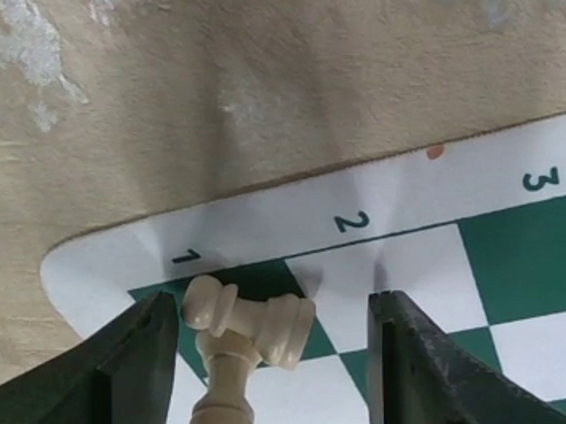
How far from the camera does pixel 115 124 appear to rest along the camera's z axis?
12.9cm

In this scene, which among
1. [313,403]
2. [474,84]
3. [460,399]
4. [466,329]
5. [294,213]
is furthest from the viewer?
[313,403]

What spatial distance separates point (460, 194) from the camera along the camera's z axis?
0.13 meters

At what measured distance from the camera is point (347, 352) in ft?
0.56

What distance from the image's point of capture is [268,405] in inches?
7.46

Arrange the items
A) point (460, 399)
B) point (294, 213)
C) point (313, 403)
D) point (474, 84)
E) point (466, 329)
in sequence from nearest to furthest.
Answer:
point (460, 399), point (474, 84), point (294, 213), point (466, 329), point (313, 403)

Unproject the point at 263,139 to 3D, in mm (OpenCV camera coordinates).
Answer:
(-3, -13, 129)

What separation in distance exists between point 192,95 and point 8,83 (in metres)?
0.03

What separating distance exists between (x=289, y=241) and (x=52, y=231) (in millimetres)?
50

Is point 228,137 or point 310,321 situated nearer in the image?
point 228,137

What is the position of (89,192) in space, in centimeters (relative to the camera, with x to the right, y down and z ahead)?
(-3.9, -0.4, 14.1)

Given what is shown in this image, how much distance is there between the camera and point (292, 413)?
191 mm

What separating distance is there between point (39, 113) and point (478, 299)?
0.10m

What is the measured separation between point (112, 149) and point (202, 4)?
0.119ft

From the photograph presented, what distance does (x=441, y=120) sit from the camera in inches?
4.85

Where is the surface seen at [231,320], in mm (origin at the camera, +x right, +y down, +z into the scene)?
(-11, 23, 150)

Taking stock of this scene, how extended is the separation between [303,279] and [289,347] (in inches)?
0.59

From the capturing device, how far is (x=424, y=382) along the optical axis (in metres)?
0.10

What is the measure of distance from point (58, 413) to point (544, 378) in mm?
131

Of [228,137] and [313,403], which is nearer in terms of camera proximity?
[228,137]

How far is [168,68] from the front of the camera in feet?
0.39

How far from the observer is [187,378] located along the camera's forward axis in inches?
7.16

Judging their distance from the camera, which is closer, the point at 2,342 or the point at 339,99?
the point at 339,99
